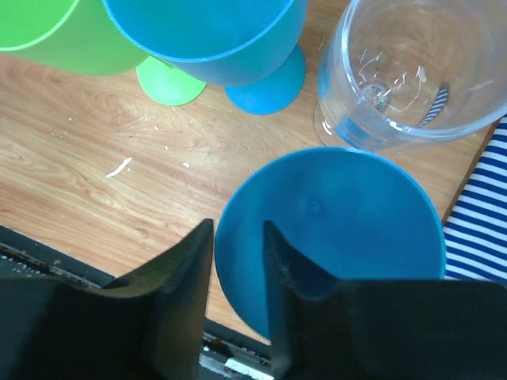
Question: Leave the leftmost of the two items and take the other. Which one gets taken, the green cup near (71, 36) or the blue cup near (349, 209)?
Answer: the blue cup

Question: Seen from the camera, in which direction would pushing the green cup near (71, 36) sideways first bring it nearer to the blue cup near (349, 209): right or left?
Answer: right

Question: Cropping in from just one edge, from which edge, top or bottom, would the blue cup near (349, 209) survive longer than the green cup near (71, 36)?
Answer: top

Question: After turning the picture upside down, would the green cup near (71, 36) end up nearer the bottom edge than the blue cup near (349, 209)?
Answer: yes

